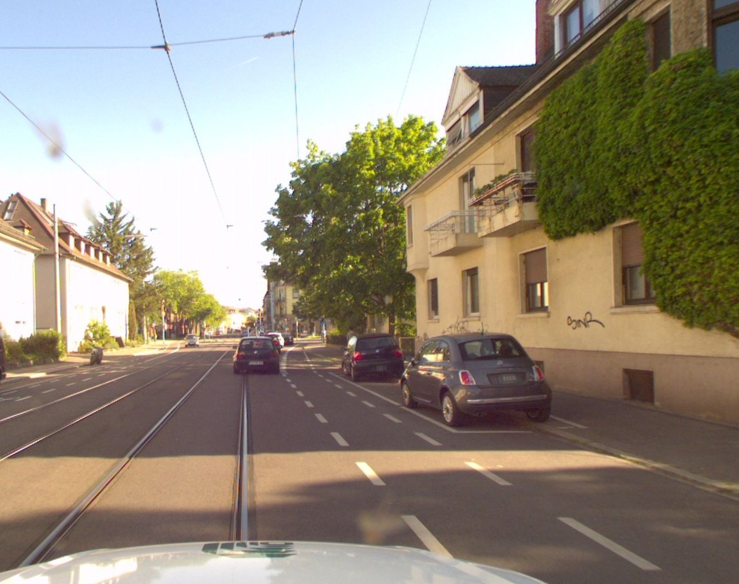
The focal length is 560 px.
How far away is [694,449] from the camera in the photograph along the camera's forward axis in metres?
8.04

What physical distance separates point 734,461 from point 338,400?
7.18 meters

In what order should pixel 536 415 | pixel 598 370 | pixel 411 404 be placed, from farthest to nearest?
pixel 598 370, pixel 411 404, pixel 536 415

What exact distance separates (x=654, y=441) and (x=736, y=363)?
202cm

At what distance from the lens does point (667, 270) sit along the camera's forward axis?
10478 millimetres

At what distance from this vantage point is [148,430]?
8397 millimetres

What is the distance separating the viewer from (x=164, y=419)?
9331 millimetres

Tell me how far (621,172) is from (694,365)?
3.28m

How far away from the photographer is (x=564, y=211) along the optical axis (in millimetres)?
12924

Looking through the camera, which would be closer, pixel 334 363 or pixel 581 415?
pixel 581 415

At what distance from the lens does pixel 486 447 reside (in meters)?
7.81

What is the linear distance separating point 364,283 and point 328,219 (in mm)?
3813

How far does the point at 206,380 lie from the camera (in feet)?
56.1

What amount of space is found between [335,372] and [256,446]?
1421 centimetres

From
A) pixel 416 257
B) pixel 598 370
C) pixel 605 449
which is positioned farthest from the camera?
pixel 416 257

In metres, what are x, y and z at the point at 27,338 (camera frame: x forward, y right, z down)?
(27.05, -18.58, 2.44)

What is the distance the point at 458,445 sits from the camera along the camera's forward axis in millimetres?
7879

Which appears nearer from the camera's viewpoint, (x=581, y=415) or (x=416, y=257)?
(x=581, y=415)

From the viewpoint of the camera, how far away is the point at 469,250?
18974 millimetres

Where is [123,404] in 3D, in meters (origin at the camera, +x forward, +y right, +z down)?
(11.37, -5.45, 2.44)

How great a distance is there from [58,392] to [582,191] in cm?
1361

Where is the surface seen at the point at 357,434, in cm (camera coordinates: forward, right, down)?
(843, -25, 211)

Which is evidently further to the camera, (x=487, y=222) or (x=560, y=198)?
(x=487, y=222)
